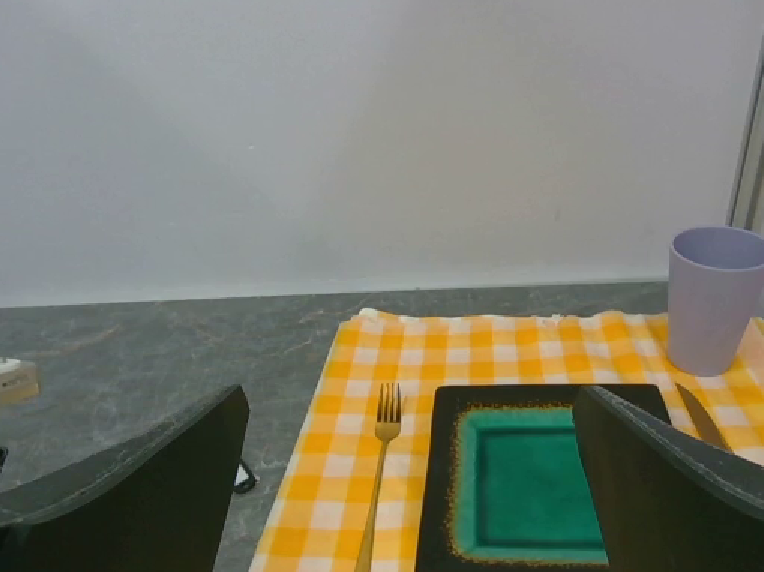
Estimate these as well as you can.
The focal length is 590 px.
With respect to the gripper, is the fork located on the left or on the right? Left.
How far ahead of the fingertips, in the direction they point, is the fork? 0.243 m.
